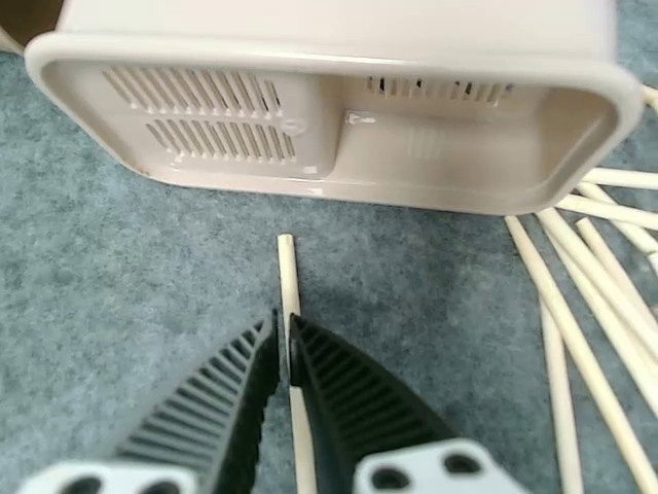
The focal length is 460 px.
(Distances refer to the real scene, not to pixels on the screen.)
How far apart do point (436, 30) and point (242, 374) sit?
83mm

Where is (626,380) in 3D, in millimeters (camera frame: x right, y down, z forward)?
(95, 42, 148)

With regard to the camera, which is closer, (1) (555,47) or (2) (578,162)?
(1) (555,47)

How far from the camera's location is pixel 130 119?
0.428 ft

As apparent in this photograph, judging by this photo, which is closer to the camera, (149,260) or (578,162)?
(578,162)

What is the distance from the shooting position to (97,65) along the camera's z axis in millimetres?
107

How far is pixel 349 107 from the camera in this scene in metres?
0.167

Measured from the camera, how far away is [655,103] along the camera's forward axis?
0.174 m

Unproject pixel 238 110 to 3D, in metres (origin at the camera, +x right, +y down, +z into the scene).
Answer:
(-0.024, -0.036, 0.123)

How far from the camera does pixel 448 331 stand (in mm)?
152

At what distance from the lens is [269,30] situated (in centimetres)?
9.9

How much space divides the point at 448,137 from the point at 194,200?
0.306ft

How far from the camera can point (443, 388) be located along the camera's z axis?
14.7cm

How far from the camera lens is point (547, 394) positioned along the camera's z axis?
147mm

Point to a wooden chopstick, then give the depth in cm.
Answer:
(286,270), 15.6 cm

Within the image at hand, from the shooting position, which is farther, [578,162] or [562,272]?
[562,272]

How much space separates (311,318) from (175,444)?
7.6cm

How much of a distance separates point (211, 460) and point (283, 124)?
8.5 cm
